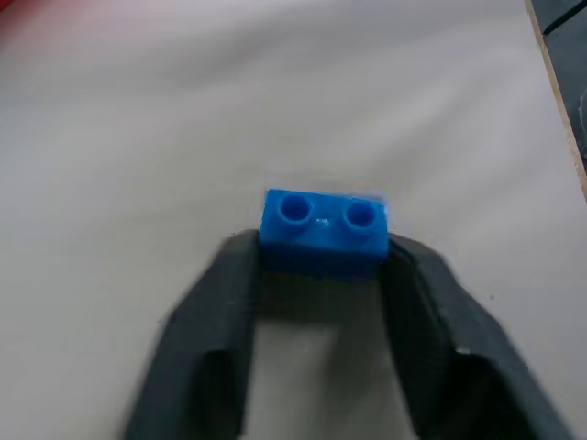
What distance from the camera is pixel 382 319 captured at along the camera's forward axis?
94 millimetres

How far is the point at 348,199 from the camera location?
93mm

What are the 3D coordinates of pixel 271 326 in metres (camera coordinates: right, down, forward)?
(-0.006, 0.027, 0.094)

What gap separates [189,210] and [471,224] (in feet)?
0.288

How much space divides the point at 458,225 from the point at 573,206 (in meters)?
0.042

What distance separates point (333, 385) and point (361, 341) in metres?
0.013

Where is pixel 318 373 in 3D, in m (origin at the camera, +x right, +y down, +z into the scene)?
(0.006, 0.038, 0.091)

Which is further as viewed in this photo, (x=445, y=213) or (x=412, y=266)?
(x=445, y=213)

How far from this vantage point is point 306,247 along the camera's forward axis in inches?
3.55

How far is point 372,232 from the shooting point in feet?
0.290

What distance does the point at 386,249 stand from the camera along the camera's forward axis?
0.088m

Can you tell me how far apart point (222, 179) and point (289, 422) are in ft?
0.231

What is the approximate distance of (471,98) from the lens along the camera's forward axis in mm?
145

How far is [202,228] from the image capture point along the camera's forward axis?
103 millimetres

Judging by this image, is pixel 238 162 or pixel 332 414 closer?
pixel 332 414

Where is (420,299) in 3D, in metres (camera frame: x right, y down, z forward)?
(0.025, 0.016, 0.072)

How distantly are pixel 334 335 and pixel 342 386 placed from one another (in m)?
0.012

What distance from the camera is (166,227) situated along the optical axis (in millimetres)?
105

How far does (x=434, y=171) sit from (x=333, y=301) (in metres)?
0.061

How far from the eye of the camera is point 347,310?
0.315ft
